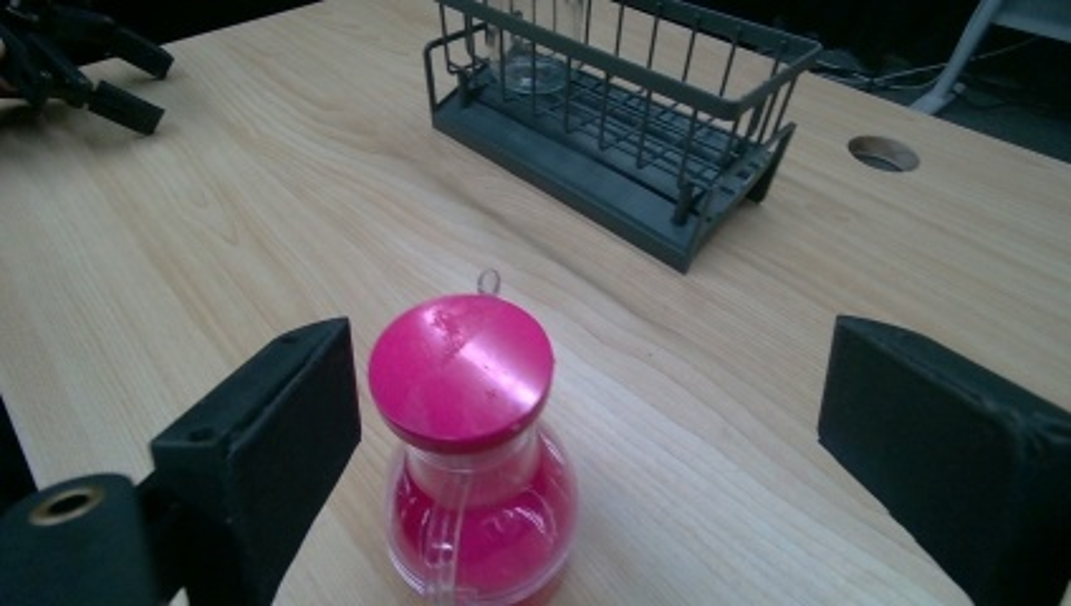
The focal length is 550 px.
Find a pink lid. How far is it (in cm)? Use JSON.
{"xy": [463, 357], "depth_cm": 12.7}
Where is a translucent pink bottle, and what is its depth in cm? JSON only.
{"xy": [481, 483], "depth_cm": 13.5}
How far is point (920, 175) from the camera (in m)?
0.386
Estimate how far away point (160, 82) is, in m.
0.466
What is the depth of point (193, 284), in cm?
30.5
